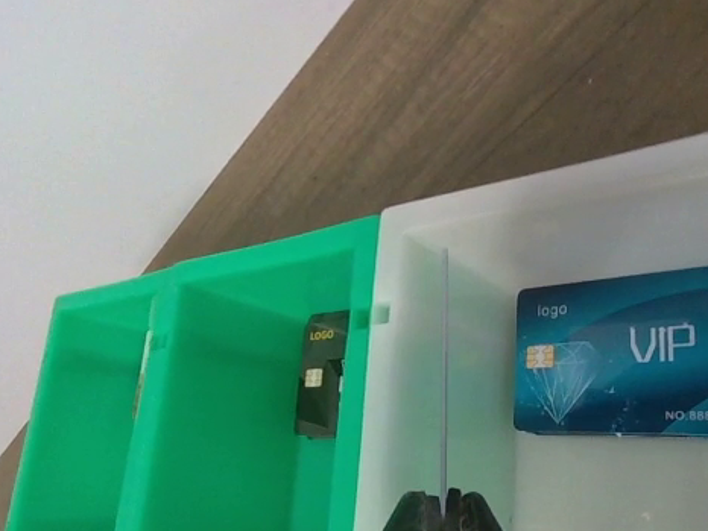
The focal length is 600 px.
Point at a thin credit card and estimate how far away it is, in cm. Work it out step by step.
Position in the image: (676, 352)
Opposite edges: (654, 273), (654, 434)
Apparent size = 434 - 273 = 161 px
Real size ≈ 5.3 cm
Depth = focal length · real size / apparent size = 600 · 5.3 / 161 = 19.8 cm
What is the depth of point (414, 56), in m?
0.318
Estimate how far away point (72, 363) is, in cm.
32.6
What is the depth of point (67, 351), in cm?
32.5
